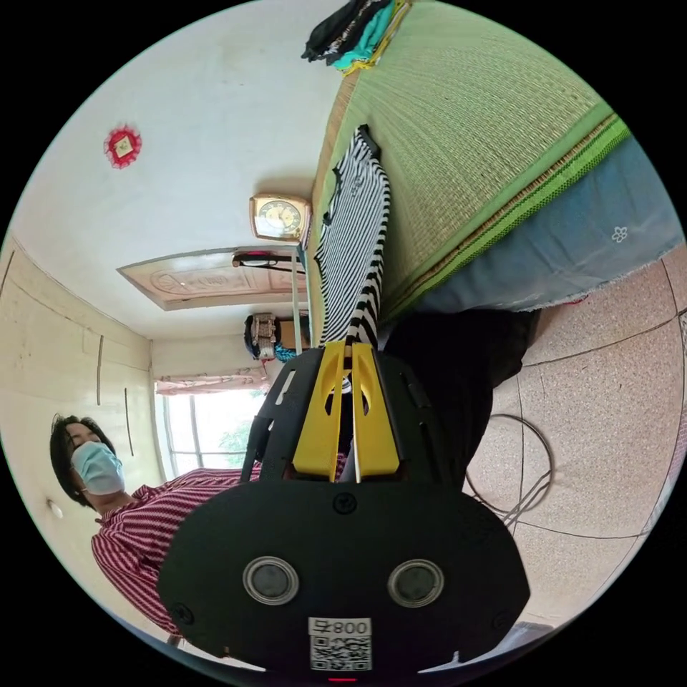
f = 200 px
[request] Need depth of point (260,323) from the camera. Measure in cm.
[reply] 255.1 cm.
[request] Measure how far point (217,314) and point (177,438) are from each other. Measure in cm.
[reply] 263.2 cm.
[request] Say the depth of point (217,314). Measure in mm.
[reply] 2437 mm.
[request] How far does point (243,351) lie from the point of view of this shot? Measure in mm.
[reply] 3178 mm.
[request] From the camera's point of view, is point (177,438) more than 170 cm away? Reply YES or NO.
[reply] YES.
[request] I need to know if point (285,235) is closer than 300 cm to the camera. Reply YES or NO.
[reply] YES.
